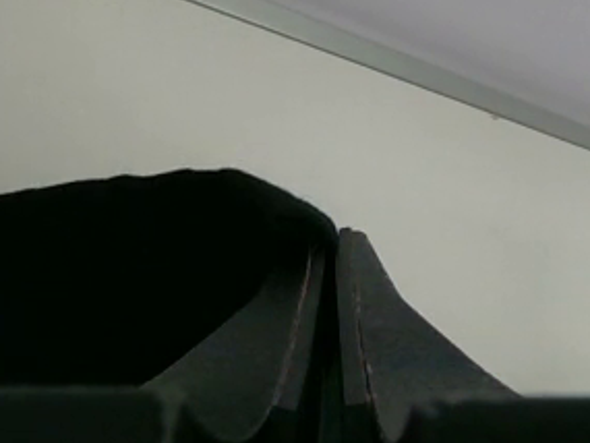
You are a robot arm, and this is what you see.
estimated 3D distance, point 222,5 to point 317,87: 92 mm.
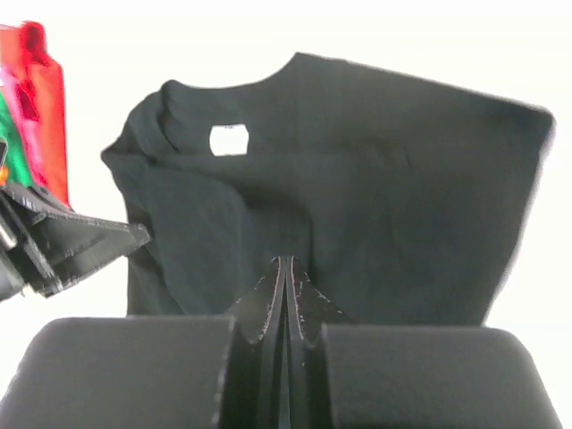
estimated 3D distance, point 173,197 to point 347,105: 158 mm.
